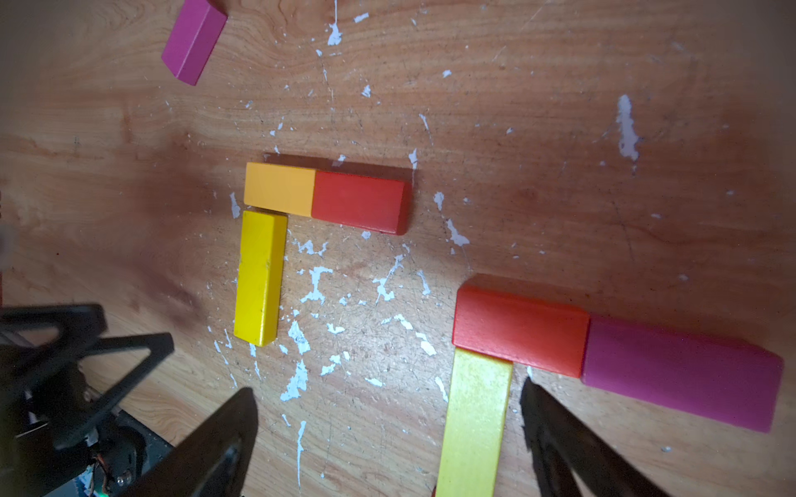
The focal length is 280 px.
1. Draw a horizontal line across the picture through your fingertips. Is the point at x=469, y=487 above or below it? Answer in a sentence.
In the picture, the point at x=469, y=487 is below the fingertips.
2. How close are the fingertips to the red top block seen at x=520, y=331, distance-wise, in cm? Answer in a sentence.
Measured at the fingertips, my distance to the red top block seen at x=520, y=331 is 8 centimetres.
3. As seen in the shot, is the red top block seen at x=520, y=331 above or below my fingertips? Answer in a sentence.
The red top block seen at x=520, y=331 appears above the fingertips in the shot.
